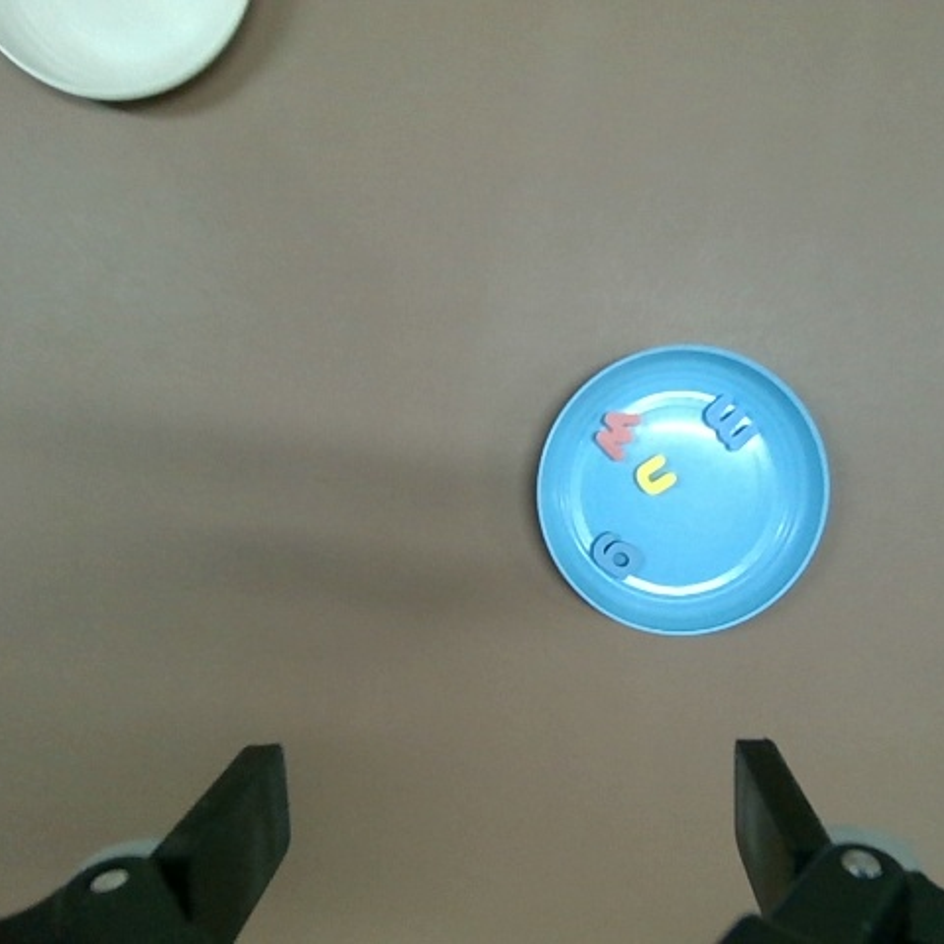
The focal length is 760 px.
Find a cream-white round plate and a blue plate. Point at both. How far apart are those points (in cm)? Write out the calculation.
Cream-white round plate: at (111, 50), depth: about 50.9 cm
Blue plate: at (683, 480), depth: about 53.5 cm
Difference in the image plane: about 48.6 cm
Depth difference = 53.5 - 50.9 = 2.6 cm
Total distance = sqrt(difference in the image plane^2 + depth difference^2) = sqrt(48.6^2 + 2.6^2) = 48.7 cm
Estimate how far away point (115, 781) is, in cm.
56.1
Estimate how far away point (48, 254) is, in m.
0.527
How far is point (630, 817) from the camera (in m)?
0.561
